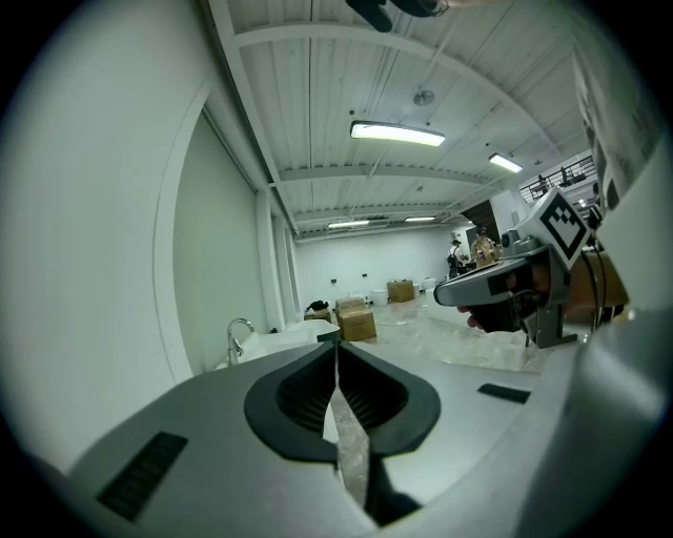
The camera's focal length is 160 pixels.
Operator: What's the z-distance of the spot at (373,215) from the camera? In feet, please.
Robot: ~15.6 ft
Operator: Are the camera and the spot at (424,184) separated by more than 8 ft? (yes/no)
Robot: yes
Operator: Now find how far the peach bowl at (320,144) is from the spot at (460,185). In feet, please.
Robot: not in frame
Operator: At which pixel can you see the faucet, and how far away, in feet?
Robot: (230,345), 2.3 ft
